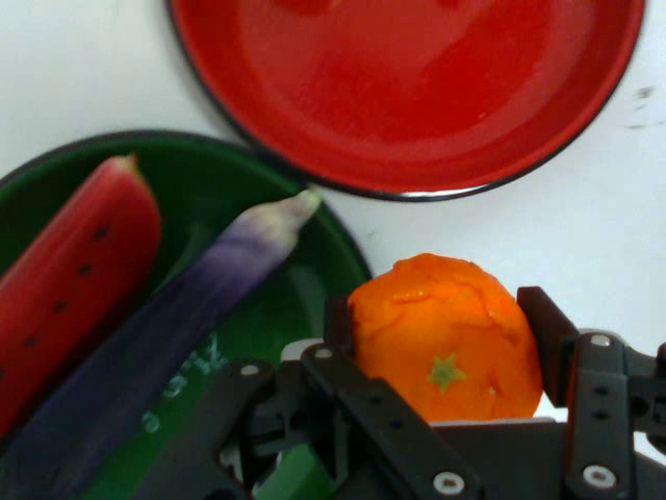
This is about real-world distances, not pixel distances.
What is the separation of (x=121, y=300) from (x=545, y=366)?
199mm

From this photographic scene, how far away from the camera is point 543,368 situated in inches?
6.56

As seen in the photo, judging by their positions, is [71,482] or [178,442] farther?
[71,482]

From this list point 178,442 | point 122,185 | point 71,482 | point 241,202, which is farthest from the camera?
point 241,202

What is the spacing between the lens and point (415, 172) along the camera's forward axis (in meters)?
0.326

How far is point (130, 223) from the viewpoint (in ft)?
0.861

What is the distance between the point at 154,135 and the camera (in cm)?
30.6

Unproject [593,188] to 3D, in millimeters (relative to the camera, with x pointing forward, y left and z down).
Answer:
(352, -144, -34)

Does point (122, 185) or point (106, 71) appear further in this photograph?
point (106, 71)

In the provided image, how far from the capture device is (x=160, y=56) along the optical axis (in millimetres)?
337

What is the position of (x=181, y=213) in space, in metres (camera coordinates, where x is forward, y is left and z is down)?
(0.323, 0.078, -0.019)

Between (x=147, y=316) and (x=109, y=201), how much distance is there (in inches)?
2.53

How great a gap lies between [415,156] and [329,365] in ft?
0.721

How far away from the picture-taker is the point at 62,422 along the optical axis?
11.11 inches

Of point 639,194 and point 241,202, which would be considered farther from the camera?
point 639,194

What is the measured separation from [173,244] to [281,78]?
10.5cm

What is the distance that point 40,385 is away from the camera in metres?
0.285

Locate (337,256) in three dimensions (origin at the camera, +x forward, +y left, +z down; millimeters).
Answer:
(307, -2, 4)

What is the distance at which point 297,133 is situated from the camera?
32.6cm

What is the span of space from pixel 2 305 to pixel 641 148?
1.081ft

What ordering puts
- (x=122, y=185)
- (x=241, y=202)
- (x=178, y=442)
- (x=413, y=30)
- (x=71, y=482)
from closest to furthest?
(x=178, y=442)
(x=122, y=185)
(x=71, y=482)
(x=241, y=202)
(x=413, y=30)

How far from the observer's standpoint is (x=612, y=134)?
0.356 metres

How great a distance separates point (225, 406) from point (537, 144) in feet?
0.804
